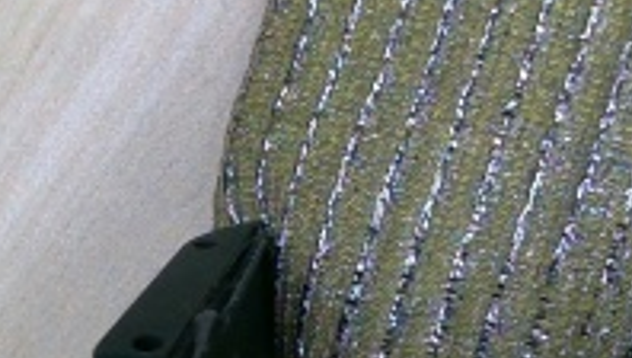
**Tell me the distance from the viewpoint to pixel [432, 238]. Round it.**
Looks like 9cm.

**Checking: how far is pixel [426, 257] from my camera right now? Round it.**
It's roughly 9cm from the lens.

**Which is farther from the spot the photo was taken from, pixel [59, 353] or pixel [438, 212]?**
Pixel [59, 353] lies farther out.

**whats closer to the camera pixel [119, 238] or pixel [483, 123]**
Pixel [483, 123], I think.

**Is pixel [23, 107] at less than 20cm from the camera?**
Yes

